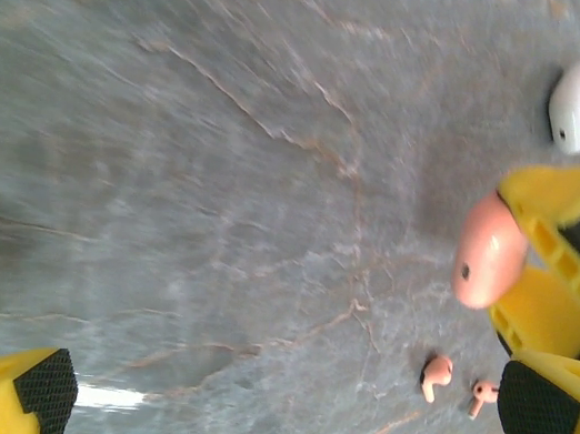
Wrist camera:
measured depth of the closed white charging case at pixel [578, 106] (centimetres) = 28.1
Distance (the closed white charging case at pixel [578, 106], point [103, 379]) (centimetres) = 30.9
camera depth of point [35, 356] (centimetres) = 8.3
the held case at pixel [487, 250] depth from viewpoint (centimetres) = 18.0
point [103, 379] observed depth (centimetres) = 12.9
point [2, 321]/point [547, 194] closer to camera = point [2, 321]
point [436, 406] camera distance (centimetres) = 30.9
